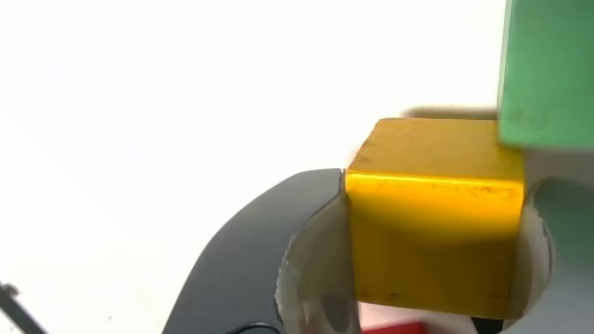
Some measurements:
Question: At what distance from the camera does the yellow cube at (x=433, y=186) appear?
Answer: I'd say 10.4 cm.

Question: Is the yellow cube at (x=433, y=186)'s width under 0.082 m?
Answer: Yep

